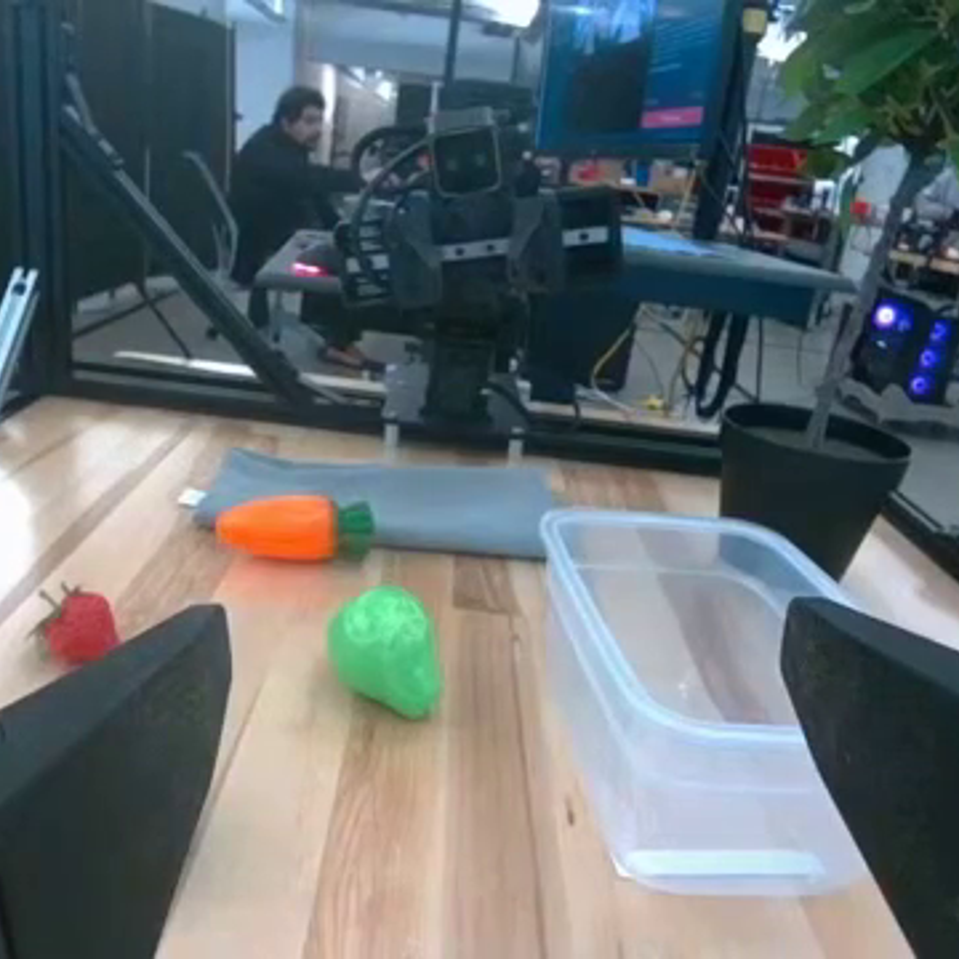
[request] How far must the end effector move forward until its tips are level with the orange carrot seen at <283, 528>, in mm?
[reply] 367 millimeters
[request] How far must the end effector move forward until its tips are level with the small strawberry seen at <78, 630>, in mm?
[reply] 245 millimeters
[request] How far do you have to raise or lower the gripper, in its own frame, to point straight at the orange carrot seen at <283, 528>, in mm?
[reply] down by 146 millimeters
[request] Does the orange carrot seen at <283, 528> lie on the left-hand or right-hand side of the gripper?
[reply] left
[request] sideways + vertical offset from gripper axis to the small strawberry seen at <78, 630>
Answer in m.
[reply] left by 0.168 meters and down by 0.143 meters
